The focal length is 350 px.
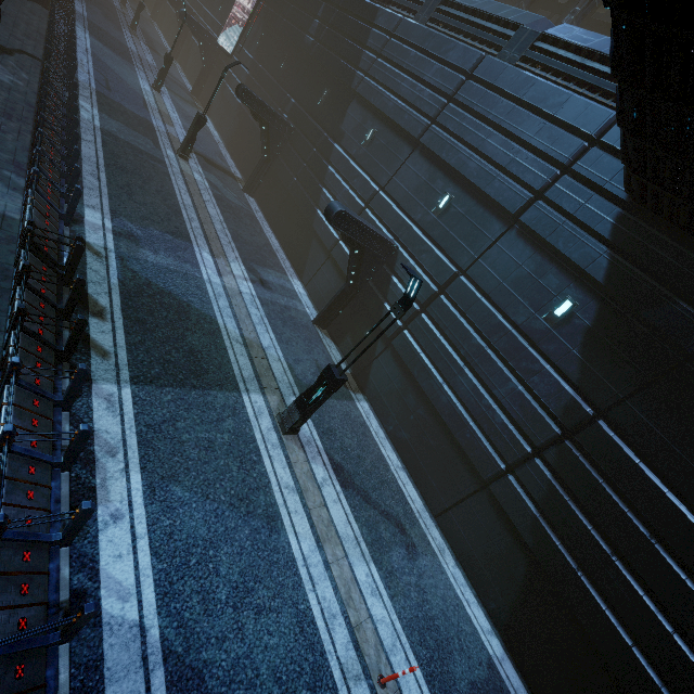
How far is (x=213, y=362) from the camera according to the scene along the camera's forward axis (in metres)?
9.84

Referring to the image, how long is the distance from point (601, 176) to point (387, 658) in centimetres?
1328

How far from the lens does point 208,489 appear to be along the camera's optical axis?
7207 mm

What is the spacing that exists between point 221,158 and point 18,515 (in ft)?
82.3

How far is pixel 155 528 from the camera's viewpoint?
6.09 m

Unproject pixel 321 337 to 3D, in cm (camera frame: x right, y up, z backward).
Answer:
(-113, 41, -1532)

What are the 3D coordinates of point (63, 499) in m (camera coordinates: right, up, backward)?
(-4.50, -2.42, -5.50)

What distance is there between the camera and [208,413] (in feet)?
28.0

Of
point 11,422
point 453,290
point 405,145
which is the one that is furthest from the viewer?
point 405,145

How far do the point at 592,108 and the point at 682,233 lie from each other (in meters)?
4.85

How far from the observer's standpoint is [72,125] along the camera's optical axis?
1178cm

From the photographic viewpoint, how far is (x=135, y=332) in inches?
345

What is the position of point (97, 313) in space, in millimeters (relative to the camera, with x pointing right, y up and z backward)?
(-6038, 799, -8383)

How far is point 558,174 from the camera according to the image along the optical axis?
420 inches

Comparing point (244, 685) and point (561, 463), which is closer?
point (244, 685)

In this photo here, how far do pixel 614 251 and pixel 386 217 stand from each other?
827 centimetres

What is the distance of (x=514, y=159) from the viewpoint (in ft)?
37.9

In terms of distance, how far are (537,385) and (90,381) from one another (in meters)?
11.2

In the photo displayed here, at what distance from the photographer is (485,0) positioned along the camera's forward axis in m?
14.5

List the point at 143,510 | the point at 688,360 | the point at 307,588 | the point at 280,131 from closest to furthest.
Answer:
the point at 143,510, the point at 307,588, the point at 688,360, the point at 280,131

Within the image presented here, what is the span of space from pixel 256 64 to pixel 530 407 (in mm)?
29612

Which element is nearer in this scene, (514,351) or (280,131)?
(514,351)

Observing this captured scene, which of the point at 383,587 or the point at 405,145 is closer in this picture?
the point at 383,587
